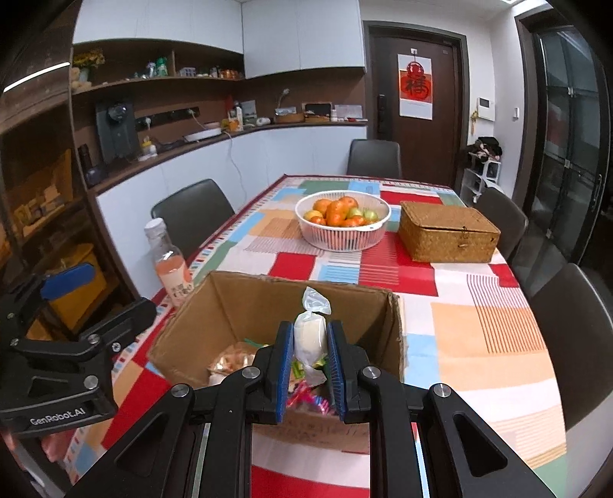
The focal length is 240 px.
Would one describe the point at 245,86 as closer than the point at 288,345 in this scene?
No

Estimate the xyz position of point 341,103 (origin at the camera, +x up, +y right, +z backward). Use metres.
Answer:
(1.439, 0.286, -1.750)

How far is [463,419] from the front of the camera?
0.051m

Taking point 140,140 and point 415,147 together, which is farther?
point 415,147

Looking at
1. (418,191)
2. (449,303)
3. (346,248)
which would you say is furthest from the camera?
(418,191)

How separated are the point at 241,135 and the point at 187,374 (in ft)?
5.611

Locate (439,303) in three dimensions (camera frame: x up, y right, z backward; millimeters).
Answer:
(-78, 251, -406)

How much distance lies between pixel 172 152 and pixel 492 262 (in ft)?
4.816

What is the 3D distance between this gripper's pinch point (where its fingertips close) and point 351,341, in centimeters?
18.9

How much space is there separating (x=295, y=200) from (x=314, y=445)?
797mm

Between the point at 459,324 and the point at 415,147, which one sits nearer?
the point at 459,324

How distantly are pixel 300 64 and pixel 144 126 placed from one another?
126.5 cm

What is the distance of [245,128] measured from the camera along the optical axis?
5.490 ft

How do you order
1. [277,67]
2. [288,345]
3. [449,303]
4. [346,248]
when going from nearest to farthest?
[288,345] < [449,303] < [346,248] < [277,67]

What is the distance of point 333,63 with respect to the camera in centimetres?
133.8

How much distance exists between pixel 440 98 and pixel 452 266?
213.6cm

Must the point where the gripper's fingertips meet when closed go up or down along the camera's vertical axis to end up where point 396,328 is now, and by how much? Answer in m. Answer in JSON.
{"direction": "down", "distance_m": 0.025}

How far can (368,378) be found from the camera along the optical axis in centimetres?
7.5

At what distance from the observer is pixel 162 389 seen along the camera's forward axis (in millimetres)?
287

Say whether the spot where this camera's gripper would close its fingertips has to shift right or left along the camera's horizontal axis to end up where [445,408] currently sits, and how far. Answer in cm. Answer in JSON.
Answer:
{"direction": "right", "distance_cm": 4.2}

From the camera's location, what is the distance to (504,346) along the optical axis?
0.300 metres

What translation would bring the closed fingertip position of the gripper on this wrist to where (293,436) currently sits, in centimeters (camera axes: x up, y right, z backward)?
(-14.0, -1.8, -6.6)

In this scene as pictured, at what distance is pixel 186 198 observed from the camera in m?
0.835

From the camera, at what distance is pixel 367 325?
276 millimetres

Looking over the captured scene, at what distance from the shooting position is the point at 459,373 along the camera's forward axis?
285mm

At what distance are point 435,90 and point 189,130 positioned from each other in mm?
2230

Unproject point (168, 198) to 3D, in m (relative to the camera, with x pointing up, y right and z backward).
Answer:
(0.252, -0.546, -0.769)
